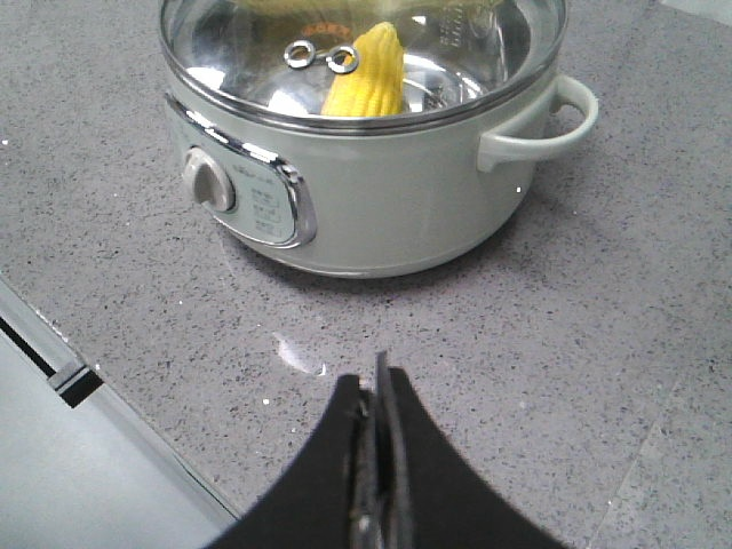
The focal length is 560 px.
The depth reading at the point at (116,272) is 390 mm.
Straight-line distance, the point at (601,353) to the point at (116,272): 321 mm.
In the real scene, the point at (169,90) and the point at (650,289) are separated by 326 mm, point to point.
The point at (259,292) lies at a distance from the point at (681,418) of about 263 mm.
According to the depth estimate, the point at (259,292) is 378 mm from the camera.
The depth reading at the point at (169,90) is 328 mm.
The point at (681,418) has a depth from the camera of 318 mm.
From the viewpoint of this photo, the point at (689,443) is 309 mm away.
